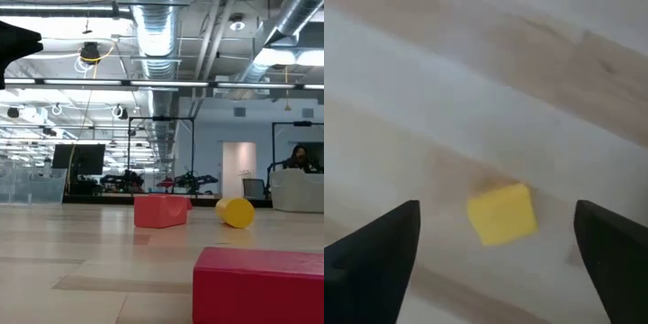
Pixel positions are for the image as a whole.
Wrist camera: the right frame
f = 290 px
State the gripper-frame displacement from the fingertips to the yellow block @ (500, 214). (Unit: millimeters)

right 5 millimeters / down 25 millimeters / forward 43 millimeters

